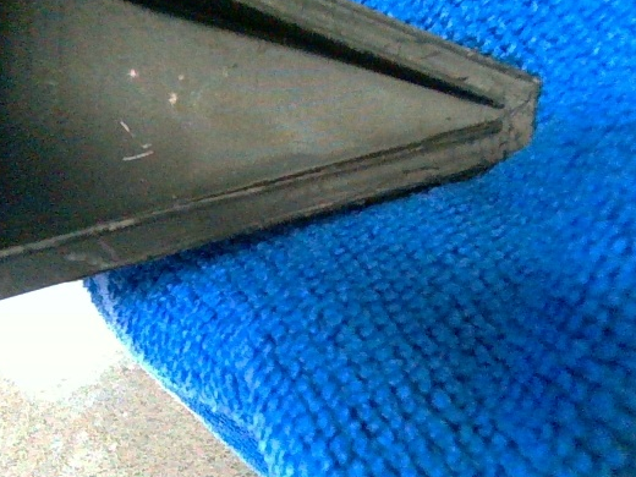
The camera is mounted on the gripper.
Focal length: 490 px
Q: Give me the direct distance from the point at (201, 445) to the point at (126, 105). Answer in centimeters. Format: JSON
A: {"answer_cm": 44.3}
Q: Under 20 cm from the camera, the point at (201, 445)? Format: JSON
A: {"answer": false}
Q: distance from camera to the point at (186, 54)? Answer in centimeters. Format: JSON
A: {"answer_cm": 7.2}
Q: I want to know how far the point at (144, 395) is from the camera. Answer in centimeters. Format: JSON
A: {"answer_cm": 52.9}
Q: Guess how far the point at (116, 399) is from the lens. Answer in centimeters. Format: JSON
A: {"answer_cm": 54.0}
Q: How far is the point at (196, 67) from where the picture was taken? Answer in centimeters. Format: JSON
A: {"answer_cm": 7.2}
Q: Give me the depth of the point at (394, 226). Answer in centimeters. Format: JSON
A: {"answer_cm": 6.7}
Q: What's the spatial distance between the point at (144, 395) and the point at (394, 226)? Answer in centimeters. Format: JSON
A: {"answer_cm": 53.3}
